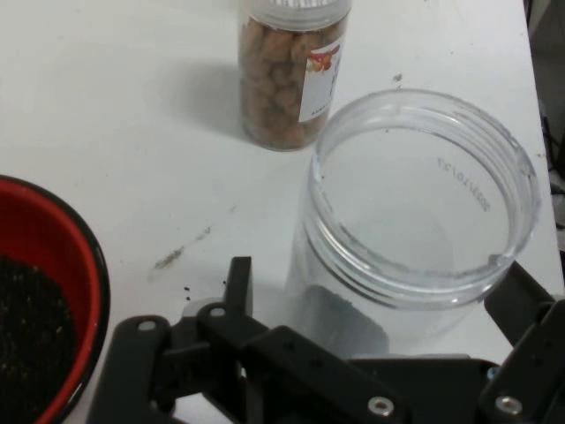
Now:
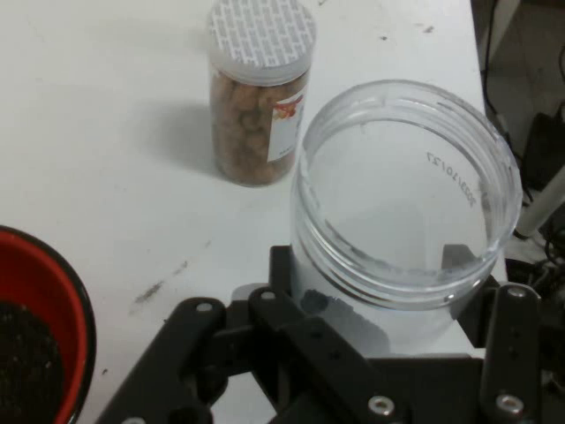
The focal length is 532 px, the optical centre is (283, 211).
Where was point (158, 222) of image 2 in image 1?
[180, 185]
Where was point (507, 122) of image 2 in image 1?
[545, 107]
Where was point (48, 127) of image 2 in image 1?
[68, 85]
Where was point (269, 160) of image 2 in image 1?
[301, 120]
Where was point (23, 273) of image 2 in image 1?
[34, 230]
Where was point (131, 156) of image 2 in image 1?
[153, 117]
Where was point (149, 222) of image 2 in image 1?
[171, 185]
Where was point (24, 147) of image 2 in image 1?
[42, 104]
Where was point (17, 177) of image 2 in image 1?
[33, 135]
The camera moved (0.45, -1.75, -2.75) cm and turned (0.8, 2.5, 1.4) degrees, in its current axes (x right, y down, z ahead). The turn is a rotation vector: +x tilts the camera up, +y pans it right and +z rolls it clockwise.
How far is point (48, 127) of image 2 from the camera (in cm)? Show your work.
Same point in image 1: (68, 85)
Lens distortion: small
Corrected for the turn = (68, 85) rotated by (-0.8, -2.5, -1.4) degrees = (38, 96)
Disparity in y = 96 − 127 = -31 px
Pixels from centre = 96 − 211 = -115 px
Depth = (focal length × move down − pixels from centre × move ahead) / disparity = (532 × (-1.75) − (-115) × (-2.75)) / (-31) = (-931 − 316.25) / (-31) = -1247.25 / (-31) = 40.2 cm
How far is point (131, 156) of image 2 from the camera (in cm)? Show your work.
Same point in image 1: (153, 117)
Lens distortion: small
Corrected for the turn = (153, 117) rotated by (-0.8, -2.5, -1.4) degrees = (126, 127)
Disparity in y = 127 − 156 = -29 px
Pixels from centre = 127 − 211 = -84 px
Depth = (focal length × move down − pixels from centre × move ahead) / disparity = (532 × (-1.75) − (-84) × (-2.75)) / (-29) = (-931 − 231) / (-29) = -1162 / (-29) = 40.1 cm
